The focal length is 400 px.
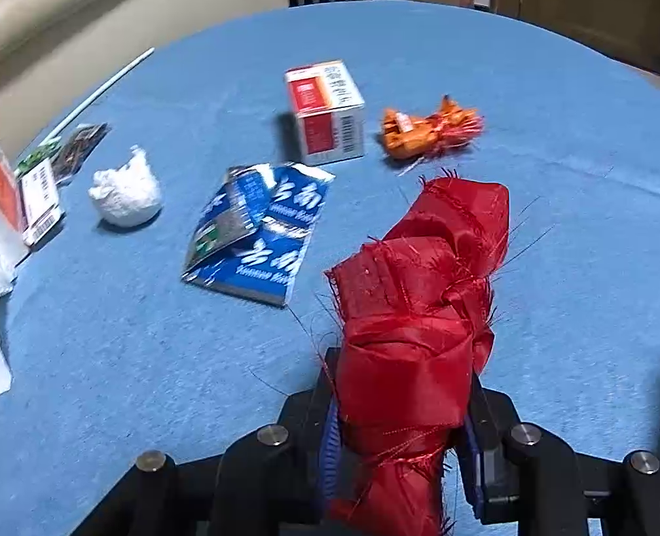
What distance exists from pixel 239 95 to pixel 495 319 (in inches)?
13.27

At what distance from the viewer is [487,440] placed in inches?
2.98

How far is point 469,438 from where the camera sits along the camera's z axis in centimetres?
7.9

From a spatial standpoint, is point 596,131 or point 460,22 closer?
point 596,131

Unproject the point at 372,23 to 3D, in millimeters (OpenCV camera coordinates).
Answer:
(49, -352, 501)

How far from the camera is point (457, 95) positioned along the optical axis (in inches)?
13.50

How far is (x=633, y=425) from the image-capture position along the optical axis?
0.144m

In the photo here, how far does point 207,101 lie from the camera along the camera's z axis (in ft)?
1.281

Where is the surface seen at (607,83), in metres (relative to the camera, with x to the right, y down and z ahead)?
(0.321, -0.222, 0.356)

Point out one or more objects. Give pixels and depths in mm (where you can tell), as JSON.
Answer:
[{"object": "blue cloth", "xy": [590, 173], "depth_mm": 257}, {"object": "flattened blue toothpaste carton", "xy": [256, 233], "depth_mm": 247}, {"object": "thin white straw", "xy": [98, 93], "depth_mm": 477}, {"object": "crumpled orange wrapper", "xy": [430, 129], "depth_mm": 270}, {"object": "cream leather sofa", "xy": [26, 3]}, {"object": "small red-and-white carton", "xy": [324, 111], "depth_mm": 258}]

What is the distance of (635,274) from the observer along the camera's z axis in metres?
0.196

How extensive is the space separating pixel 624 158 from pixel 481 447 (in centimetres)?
32.0

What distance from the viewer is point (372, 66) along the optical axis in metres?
0.398

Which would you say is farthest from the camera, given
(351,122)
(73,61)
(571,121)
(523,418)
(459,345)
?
(73,61)

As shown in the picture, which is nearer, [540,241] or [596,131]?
[540,241]

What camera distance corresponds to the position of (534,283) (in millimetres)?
205

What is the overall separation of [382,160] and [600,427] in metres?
0.229

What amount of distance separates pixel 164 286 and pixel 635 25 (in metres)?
2.744
